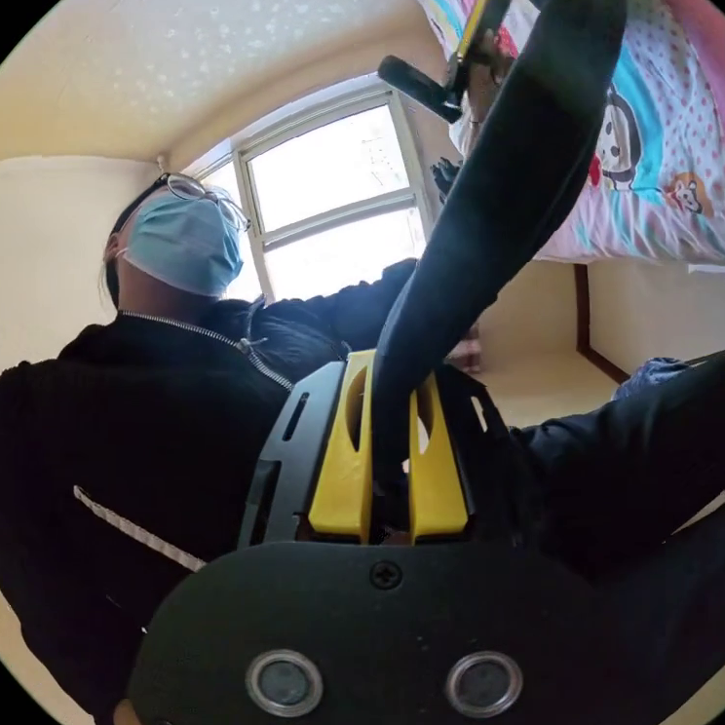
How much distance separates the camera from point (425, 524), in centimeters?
5.9 cm

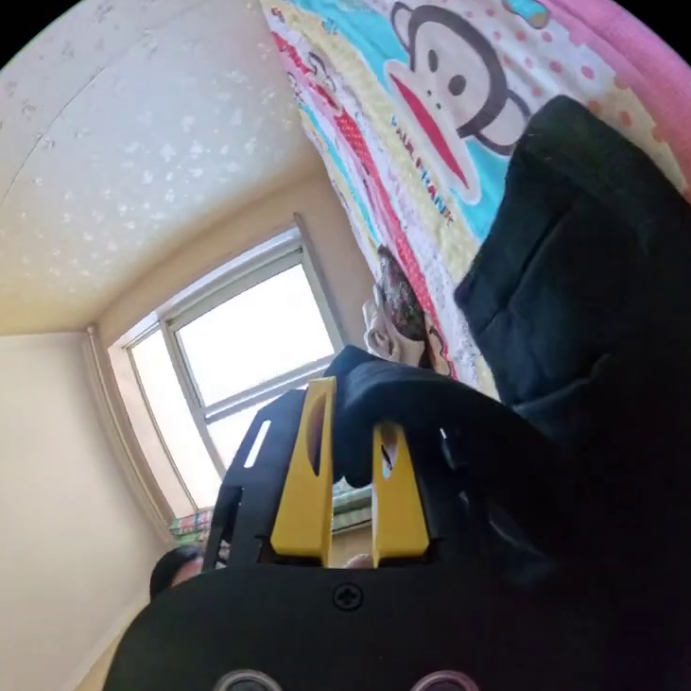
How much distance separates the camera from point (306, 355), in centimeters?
179.1 cm

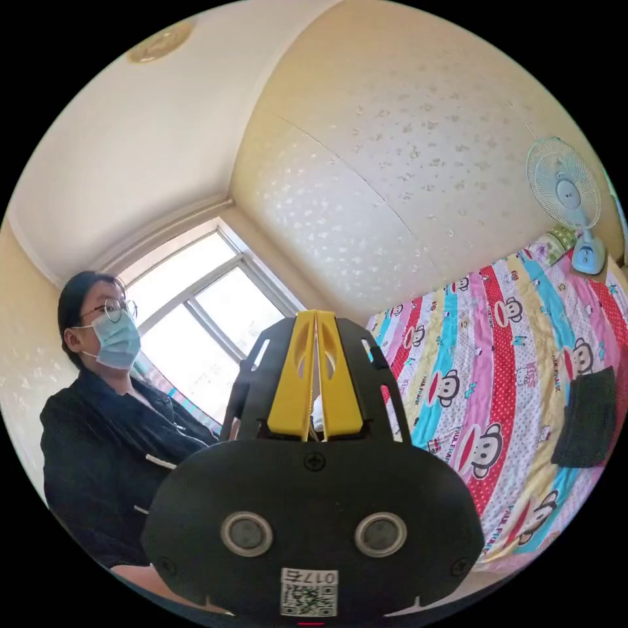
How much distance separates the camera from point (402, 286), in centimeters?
148.2 cm

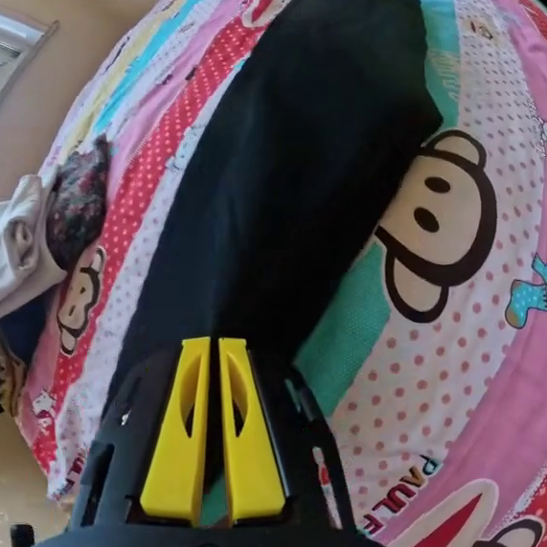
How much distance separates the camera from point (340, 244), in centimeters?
22.2 cm

